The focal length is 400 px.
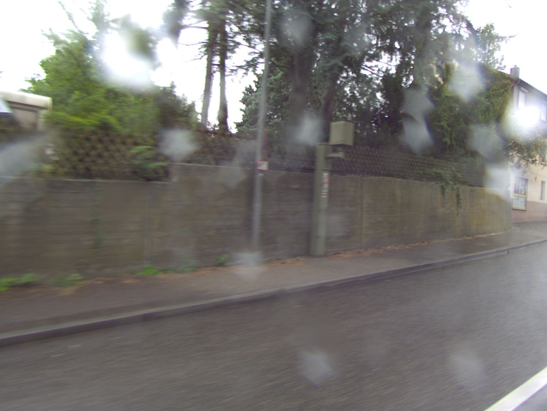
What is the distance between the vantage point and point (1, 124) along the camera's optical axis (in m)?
5.92

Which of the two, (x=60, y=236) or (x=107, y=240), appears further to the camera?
(x=107, y=240)

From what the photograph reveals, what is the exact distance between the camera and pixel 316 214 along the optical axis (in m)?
9.38

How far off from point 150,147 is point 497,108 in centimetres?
1642

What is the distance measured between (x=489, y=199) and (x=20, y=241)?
17725 millimetres

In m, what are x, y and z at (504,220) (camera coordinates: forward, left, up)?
(19.03, -11.45, -0.71)

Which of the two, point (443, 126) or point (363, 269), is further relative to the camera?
point (443, 126)

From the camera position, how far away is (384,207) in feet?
38.7

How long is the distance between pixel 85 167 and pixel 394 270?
246 inches

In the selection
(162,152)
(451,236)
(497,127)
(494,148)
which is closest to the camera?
(162,152)

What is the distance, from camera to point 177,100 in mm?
8158

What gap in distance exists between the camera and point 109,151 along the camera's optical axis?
7.26 meters

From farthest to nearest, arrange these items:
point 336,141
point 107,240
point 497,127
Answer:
point 497,127 > point 336,141 > point 107,240

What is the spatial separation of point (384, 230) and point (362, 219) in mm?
1090

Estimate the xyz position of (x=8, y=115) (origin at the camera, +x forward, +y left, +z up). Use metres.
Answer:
(5.98, 3.86, 1.26)

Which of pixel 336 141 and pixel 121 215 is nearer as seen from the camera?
pixel 121 215

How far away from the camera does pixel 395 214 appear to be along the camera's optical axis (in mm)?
12154

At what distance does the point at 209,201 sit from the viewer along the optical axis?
7.98 m

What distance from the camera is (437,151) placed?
54.8ft

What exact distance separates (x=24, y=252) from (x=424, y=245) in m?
9.78

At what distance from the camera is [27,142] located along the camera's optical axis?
6.15 metres

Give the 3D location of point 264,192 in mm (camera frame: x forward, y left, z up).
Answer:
(8834, 193, 285)

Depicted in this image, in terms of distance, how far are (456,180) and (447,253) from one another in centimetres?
593
